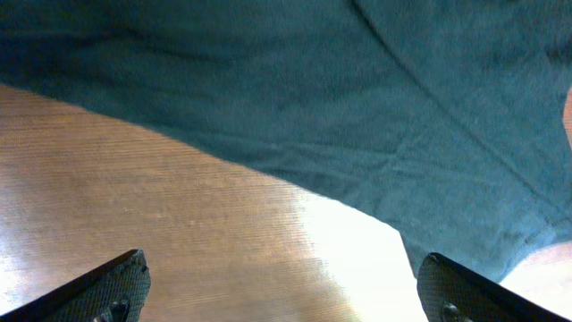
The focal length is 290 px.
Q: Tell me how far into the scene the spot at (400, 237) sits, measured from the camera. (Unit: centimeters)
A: About 21.3 centimeters
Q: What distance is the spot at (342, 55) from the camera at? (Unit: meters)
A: About 0.165 meters
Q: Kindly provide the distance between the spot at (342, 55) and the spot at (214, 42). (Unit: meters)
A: About 0.071 meters
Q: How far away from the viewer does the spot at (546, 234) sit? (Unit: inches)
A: About 9.2 inches
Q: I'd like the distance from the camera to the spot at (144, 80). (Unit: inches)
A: About 6.1 inches
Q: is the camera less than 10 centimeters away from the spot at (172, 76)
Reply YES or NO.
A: NO
